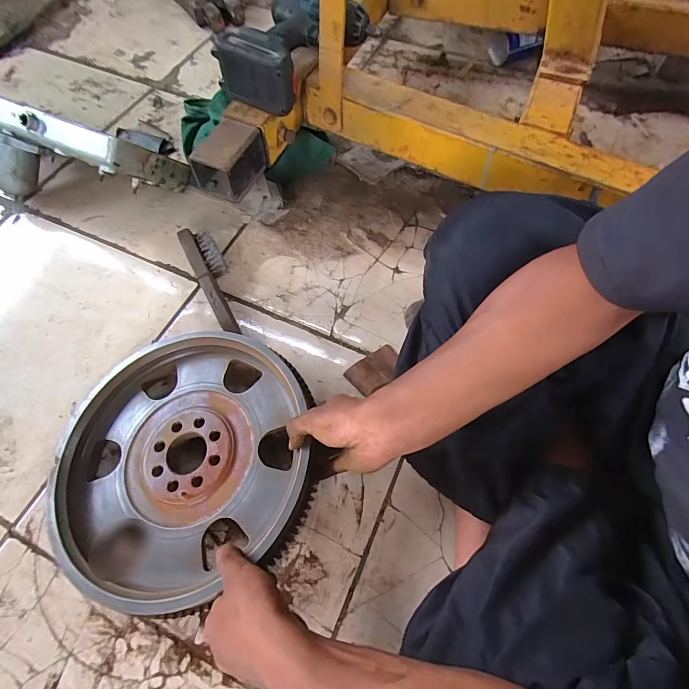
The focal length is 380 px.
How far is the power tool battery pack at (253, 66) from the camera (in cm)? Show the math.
Opposite edges: (253, 28), (254, 108)
Actual size ≈ 11.4 cm
Size in the image = sqrt((254 - 253)^2 + (108 - 28)^2) = 80 px
Distance from the camera = focal length * actual size / size in the image = 380 * 11.4 / 80 = 54.1 cm
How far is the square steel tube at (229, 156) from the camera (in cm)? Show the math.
Opposite edges: (258, 127), (204, 190)
Actual size ≈ 12.8 cm
Size in the image = sqrt((258 - 204)^2 + (190 - 127)^2) = 83 px
Distance from the camera = focal length * actual size / size in the image = 380 * 12.8 / 83 = 58.6 cm
